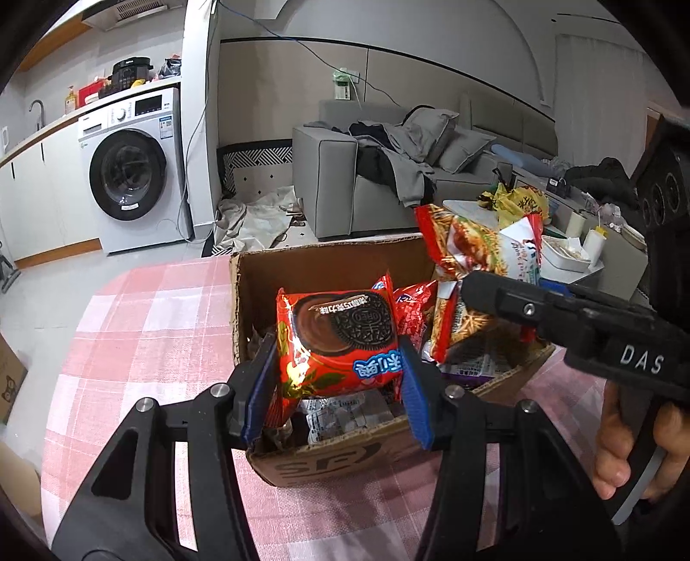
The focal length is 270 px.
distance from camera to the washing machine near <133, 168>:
1.46 m
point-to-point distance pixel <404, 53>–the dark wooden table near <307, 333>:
Not in view
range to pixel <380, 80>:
2.36 m
